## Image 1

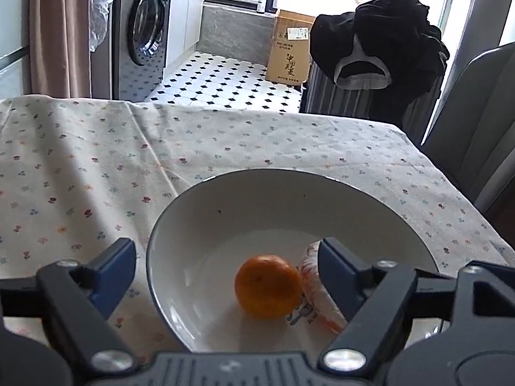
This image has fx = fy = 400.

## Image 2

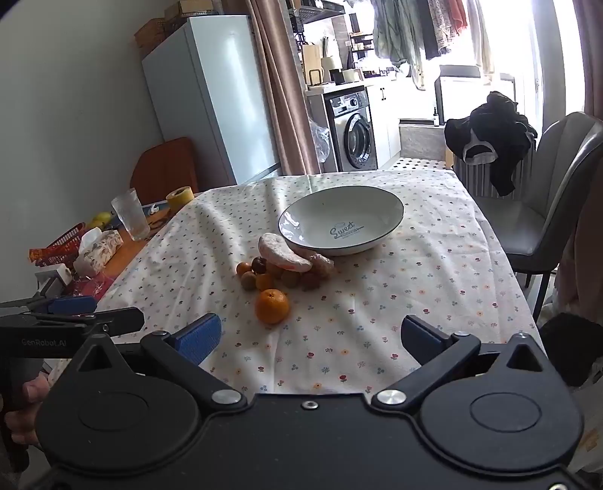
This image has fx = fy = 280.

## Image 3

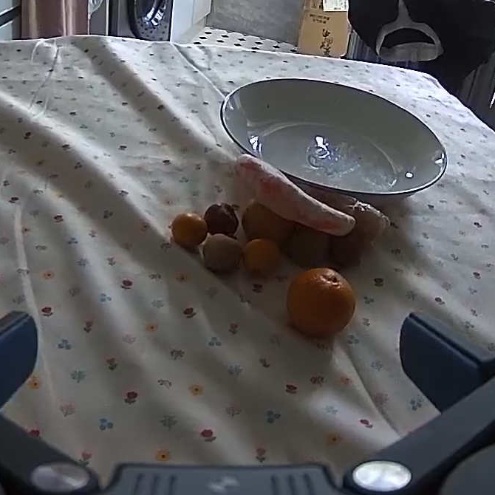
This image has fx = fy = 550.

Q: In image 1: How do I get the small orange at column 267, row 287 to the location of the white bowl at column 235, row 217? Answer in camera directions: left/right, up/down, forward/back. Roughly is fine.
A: 2 centimetres to the left, 3 centimetres up and 8 centimetres forward.
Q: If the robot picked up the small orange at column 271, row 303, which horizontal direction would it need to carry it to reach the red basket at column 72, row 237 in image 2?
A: Left.
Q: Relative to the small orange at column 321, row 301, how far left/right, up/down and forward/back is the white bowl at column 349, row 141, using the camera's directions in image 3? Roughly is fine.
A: 7 centimetres to the right, 11 centimetres up and 21 centimetres forward.
